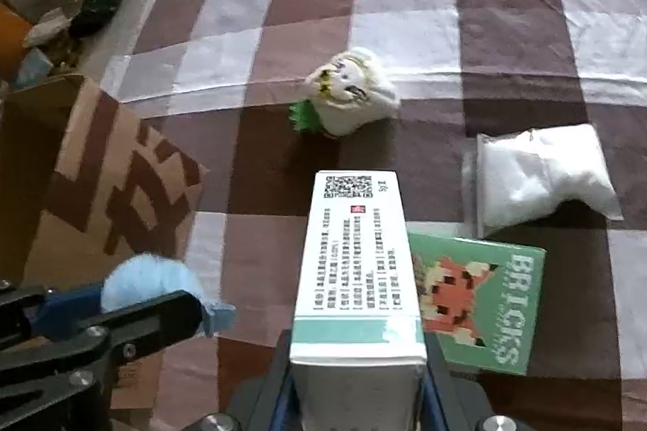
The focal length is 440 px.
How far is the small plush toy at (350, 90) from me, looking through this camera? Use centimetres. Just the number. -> 32.1
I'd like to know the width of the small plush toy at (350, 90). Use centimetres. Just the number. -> 6.4
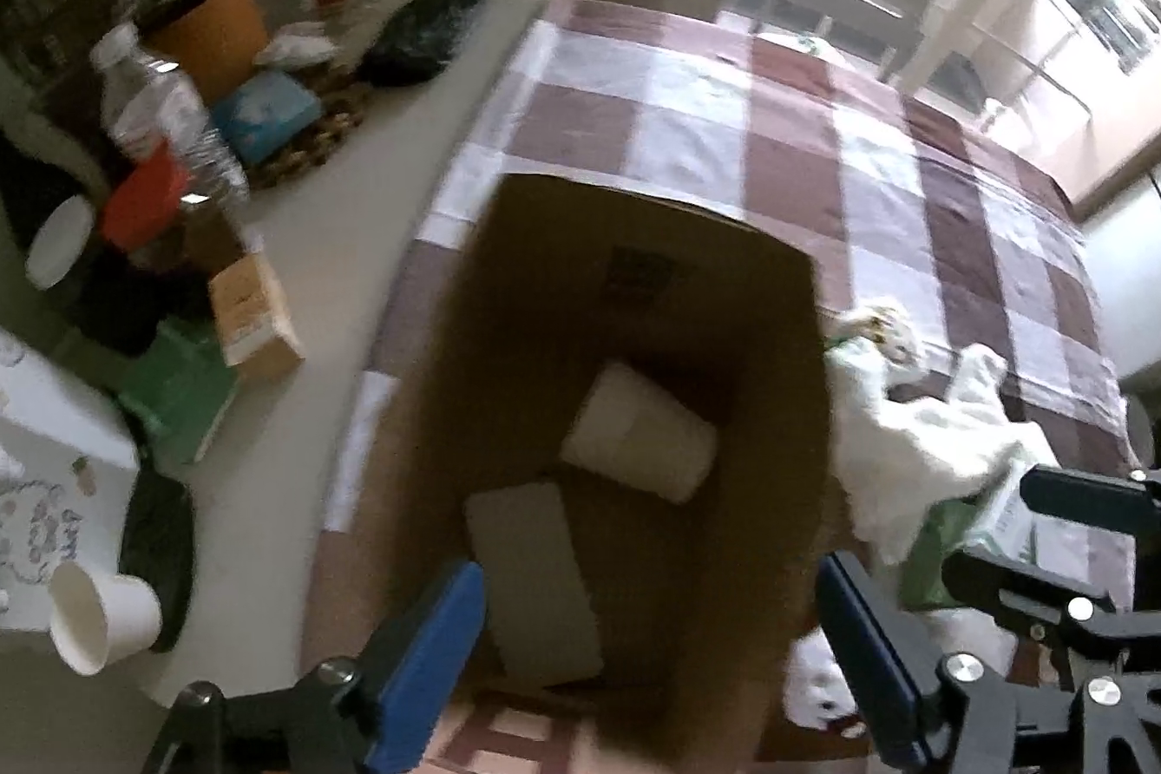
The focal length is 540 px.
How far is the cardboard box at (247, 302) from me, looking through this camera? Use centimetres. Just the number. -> 28.3
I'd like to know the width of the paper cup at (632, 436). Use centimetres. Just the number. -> 5.4
